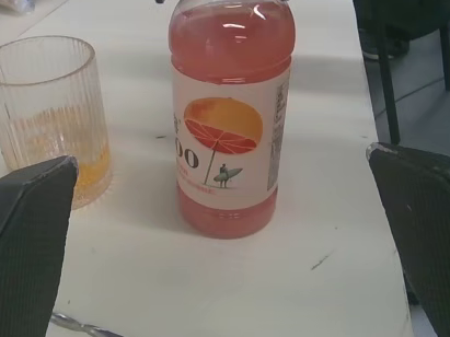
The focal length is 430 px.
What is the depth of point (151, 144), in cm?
33.4
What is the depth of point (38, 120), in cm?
24.1
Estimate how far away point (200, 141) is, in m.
0.223
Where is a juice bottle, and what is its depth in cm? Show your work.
Pixel: (231, 28)
Edge pixels: (171, 50), (291, 50)
Span in the image = 291 − 171 = 120 px
Actual span ≈ 5.7 cm
Distance from the camera = focal length × actual span ÷ span in the image = 430 × 5.7 ÷ 120 = 20.4 cm
